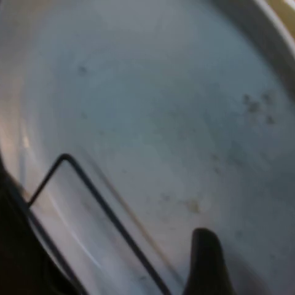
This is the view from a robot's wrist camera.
The picture puts the spot at x=7, y=256 at a depth of twenty-four centimetres.
The picture puts the spot at x=20, y=270 at a depth of twenty-three centimetres.
The picture puts the spot at x=209, y=278 at a depth of eight centimetres.
The picture puts the spot at x=206, y=284 at a depth of eight centimetres.
The picture puts the spot at x=42, y=265 at a depth of twenty-four centimetres.
